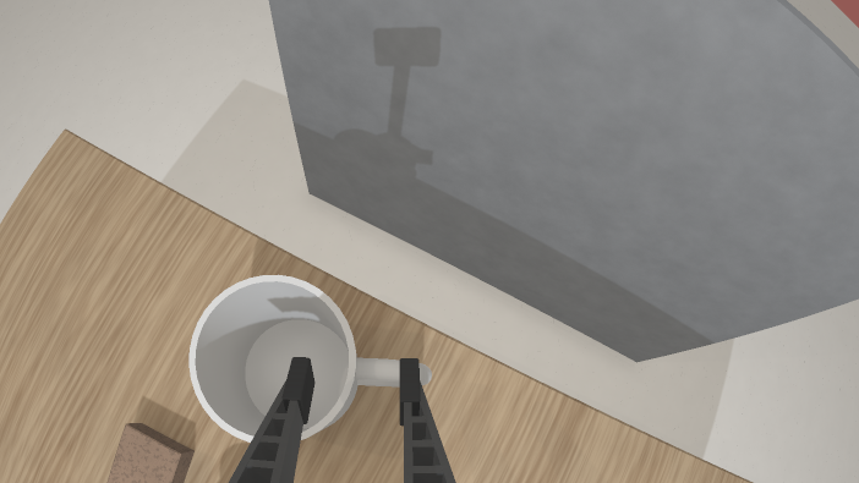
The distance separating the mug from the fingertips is 12.5 cm.
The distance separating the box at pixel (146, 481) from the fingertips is 16.7 cm.
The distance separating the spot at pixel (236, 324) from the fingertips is 9.2 cm.
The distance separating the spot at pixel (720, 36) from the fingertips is 38.6 cm.
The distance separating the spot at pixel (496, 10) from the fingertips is 38.2 cm.
